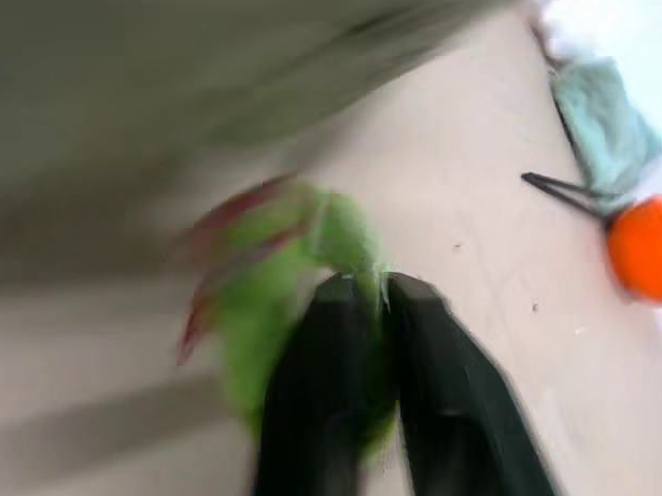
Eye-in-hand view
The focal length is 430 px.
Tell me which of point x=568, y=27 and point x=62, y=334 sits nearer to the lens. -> Point x=62, y=334
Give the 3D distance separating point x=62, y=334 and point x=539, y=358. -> 25.9cm
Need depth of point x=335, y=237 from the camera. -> 10.3cm
